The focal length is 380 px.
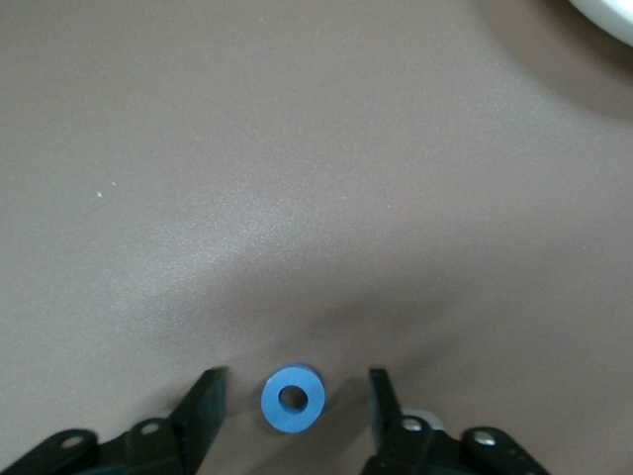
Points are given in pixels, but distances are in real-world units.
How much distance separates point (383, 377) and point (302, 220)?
0.232 ft

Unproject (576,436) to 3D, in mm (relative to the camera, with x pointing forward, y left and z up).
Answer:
(163, -110, -84)

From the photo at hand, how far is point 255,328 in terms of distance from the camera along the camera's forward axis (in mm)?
157

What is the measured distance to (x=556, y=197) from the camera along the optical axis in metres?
0.173

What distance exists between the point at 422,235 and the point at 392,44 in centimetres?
8.8

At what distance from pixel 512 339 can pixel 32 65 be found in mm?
235

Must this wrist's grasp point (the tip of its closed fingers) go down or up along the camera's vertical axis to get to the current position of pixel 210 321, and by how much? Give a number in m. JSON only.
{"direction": "up", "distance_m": 0.030}

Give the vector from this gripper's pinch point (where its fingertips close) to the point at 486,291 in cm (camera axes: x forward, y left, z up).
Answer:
(0.2, -8.3, 4.1)

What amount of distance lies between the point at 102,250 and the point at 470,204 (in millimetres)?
157

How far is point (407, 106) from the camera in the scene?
0.171 m

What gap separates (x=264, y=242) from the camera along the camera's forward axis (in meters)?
0.160

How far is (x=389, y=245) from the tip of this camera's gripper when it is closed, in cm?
7.3

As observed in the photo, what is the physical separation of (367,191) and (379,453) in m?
0.104

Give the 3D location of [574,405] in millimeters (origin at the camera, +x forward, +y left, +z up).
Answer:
(165, -110, -71)

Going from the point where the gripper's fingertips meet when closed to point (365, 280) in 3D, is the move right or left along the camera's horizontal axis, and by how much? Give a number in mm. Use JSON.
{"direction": "right", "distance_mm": 30}

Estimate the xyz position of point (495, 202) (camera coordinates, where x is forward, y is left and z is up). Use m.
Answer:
(0.170, -0.078, 0.018)

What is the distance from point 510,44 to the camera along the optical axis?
17.7 centimetres

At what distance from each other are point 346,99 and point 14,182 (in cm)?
14.2

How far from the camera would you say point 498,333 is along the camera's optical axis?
0.541ft

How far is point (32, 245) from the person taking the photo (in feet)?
0.501

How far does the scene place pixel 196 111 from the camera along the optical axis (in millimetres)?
163

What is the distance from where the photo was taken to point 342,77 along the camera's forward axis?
0.556 feet
